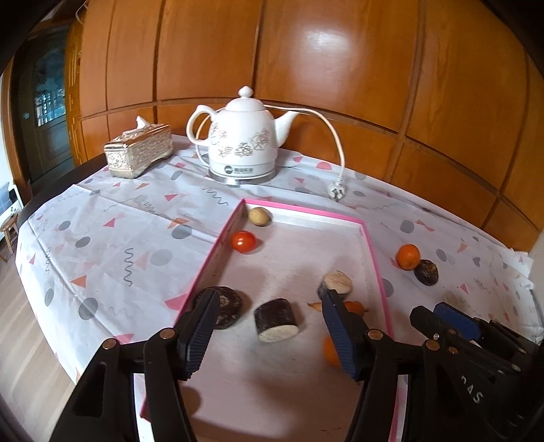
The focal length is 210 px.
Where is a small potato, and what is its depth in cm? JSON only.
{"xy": [257, 215], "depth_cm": 29.0}
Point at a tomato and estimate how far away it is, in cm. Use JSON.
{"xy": [244, 241], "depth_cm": 24.3}
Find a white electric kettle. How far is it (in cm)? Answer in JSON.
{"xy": [244, 138], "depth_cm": 34.8}
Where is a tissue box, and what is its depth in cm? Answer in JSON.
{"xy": [131, 152], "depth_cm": 37.5}
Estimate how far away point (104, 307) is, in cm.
16.7
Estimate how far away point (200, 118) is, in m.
0.52
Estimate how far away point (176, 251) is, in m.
0.25
